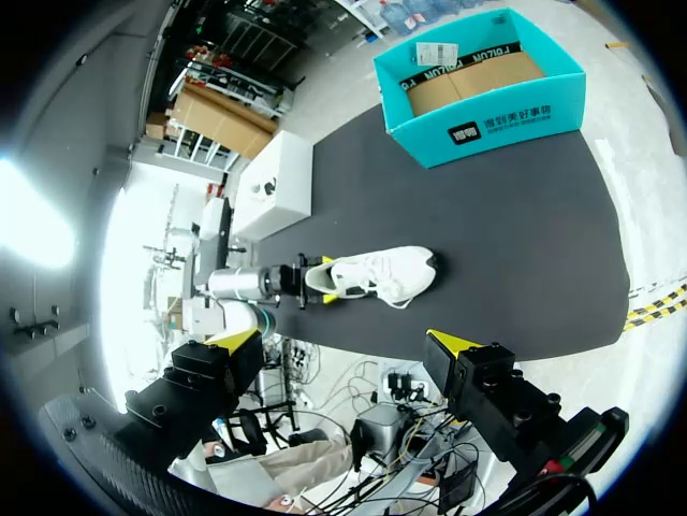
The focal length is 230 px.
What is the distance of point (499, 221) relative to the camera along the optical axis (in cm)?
34.6

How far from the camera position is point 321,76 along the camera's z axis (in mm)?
2524

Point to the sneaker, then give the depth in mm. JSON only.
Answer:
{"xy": [376, 274], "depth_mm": 428}

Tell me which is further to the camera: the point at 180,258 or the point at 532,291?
the point at 180,258

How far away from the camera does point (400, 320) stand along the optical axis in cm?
46.4

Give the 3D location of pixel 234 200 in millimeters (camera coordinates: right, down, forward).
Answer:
(-2152, -1029, 3972)

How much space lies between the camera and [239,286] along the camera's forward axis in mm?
562

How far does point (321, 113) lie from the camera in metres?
2.312

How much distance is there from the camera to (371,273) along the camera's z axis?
43.6 centimetres

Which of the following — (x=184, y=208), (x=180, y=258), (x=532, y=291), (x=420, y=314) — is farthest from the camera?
(x=184, y=208)

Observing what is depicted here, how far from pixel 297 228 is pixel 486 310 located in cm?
63.4

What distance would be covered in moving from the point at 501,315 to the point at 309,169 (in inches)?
28.74

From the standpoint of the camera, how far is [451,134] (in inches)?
13.36

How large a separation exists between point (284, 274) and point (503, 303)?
47.6 centimetres

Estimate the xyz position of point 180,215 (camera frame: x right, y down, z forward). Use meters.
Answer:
(-3.541, -0.816, 3.923)

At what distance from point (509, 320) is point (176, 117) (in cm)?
436.5

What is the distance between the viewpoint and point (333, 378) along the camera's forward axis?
5.153 ft

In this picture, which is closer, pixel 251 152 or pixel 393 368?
pixel 393 368
